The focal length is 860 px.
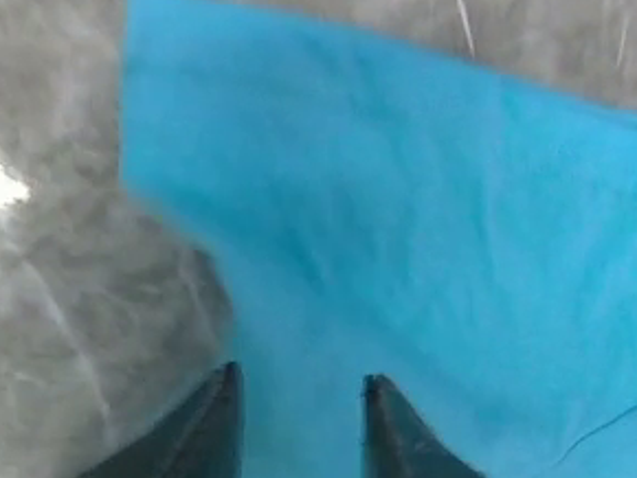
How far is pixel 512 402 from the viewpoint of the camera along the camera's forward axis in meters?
0.250

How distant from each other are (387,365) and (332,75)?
80 mm

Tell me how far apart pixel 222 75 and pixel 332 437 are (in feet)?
0.333

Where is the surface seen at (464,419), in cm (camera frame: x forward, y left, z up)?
(24.7, -4.2, -5.3)

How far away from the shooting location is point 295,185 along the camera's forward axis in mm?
228

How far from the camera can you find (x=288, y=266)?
23.0 centimetres

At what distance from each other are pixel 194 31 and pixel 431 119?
6.7 centimetres

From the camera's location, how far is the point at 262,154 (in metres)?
0.225

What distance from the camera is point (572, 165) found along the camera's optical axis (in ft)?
0.815

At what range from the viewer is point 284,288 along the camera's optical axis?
0.230 meters

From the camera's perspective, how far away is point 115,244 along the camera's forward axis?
0.217 m

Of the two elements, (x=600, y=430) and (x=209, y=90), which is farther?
(x=600, y=430)

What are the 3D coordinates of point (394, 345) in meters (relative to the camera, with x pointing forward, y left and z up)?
(0.239, -0.021, -0.030)

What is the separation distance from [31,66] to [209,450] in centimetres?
13.2

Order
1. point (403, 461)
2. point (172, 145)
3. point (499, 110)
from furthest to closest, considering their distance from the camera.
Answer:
point (499, 110)
point (172, 145)
point (403, 461)

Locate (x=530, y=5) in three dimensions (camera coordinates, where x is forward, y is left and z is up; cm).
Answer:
(24.2, -5.9, 6.5)

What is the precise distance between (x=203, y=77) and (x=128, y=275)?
0.053 m

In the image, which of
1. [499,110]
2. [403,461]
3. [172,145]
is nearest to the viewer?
[403,461]

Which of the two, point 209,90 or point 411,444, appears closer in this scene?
point 411,444

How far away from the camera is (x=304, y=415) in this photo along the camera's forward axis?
0.233 metres

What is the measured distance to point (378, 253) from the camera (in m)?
0.236

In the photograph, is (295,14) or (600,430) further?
(600,430)

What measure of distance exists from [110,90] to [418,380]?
0.114 meters
